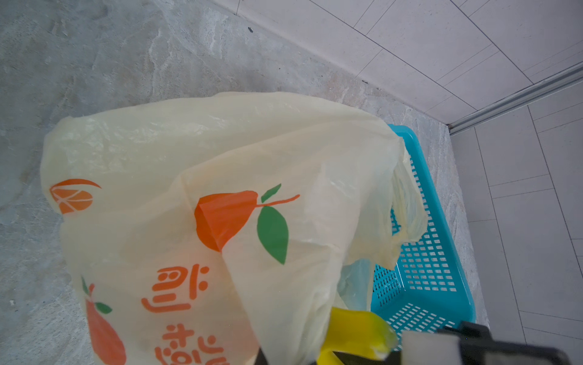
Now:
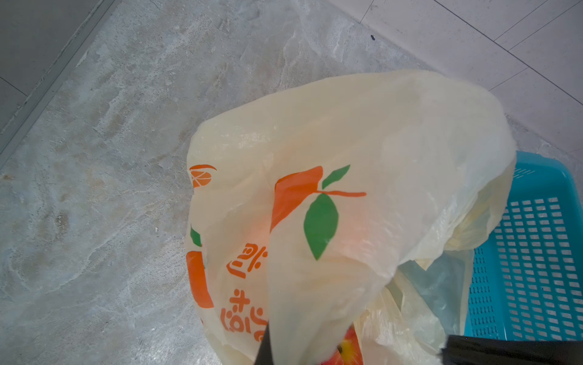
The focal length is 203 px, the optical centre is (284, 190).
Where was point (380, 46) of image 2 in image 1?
[259, 39]
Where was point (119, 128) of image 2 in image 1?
out of view
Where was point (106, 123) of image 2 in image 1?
out of view
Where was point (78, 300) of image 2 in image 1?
out of view
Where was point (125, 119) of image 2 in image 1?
out of view
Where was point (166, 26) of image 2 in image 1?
out of view
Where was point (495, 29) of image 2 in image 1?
[351, 17]
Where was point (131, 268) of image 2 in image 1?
out of view
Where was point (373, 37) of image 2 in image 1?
[250, 30]
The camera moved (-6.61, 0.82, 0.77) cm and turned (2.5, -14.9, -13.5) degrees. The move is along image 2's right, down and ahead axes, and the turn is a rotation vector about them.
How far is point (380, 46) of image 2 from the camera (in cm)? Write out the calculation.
Match in image 1: (259, 39)
Lens distortion: small, but non-square pixels can throw off triangulation
Depth ≈ 40.7 cm
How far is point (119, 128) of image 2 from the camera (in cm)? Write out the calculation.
Match in image 1: out of view, so can't triangulate
Depth ≈ 25.4 cm
